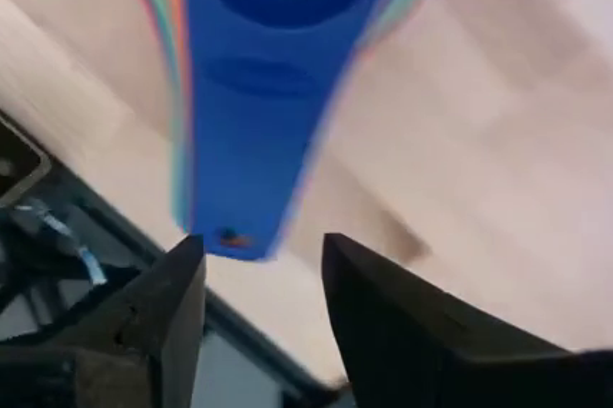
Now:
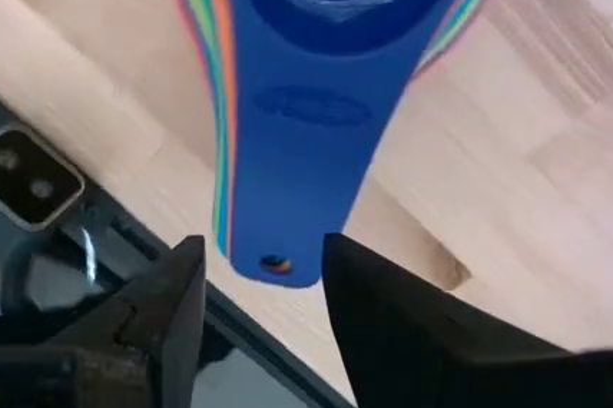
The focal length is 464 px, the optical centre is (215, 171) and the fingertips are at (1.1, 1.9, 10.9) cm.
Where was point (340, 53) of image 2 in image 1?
[288, 26]
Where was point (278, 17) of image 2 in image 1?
out of view
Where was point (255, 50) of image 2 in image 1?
[207, 23]
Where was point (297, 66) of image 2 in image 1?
[247, 39]
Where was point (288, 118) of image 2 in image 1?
[239, 89]
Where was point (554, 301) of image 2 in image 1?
[508, 277]
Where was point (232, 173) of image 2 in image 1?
[184, 147]
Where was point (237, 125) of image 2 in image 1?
[192, 95]
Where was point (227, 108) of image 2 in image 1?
[181, 78]
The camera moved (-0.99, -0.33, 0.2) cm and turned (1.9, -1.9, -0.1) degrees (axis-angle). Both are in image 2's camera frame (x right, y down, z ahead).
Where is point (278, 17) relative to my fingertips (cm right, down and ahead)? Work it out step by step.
In image 1: out of view, so can't triangulate
Estimated depth ≈ 11.2 cm
Right of the camera = (x - centre x) × depth / focal length = (278 - 215) × 11.2 / 464 = 1.5 cm
Down from the camera = (y - centre y) × depth / focal length = (17 - 171) × 11.2 / 464 = -3.7 cm
Offset = (right, down, depth) - fingertips = (1.5, -3.7, 11.2) - (1.1, 1.9, 10.9) = (0.4, -5.6, 0.3) cm
Between the fingers? no
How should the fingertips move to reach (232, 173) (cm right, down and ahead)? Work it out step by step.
In image 1: (184, 147)
Lens distortion: small
Without the rotation = (184, 147) rotated by (-1.9, 1.9, 0.1) degrees = (199, 162)
Disparity in x = 199 - 232 = -33 px
Pixels from centre = 199 - 215 = -16 px
Depth = (focal length × move right - pixels from centre × move ahead) / disparity = (464 × (-0.99) - (-16) × 0.2) / (-33) = (-459.36 - (-3.2)) / (-33) = -456.16 / (-33) = 13.8 cm
Right of the camera = (x - centre x) × depth / focal length = (232 - 215) × 13.8 / 464 = 0.5 cm
Down from the camera = (y - centre y) × depth / focal length = (173 - 171) × 13.8 / 464 = 0.1 cm
Offset = (right, down, depth) - fingertips = (0.5, 0.1, 13.8) - (1.1, 1.9, 10.9) = (-0.6, -1.8, 2.9) cm
Between the fingers? no
